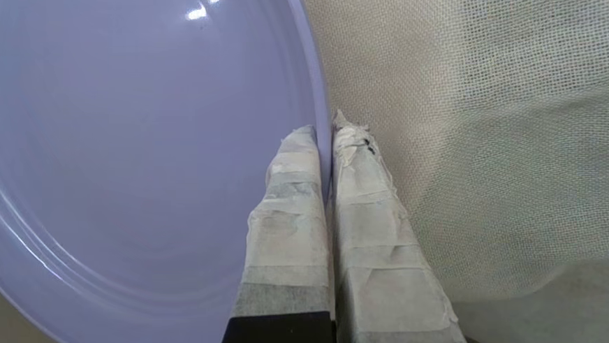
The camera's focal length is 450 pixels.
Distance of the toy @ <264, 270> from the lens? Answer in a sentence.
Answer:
I'd need a view that shows the toy, and this one doesn't.
Tell me the distance from the viewpoint to the point at <142, 252>. Answer in a sentence.
Answer:
The range from the camera to the point at <142, 252> is 20.1 centimetres.
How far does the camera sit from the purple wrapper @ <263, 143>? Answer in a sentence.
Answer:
No purple wrapper in view, so I can't say.
Locate the plate and estimate the distance from the camera (centimetres).
Answer:
<84, 137>, 19.8 centimetres
what is distance of the point at <109, 295> to the camera
Answer in a sentence.
Answer:
The picture puts the point at <109, 295> at a depth of 20.5 centimetres.
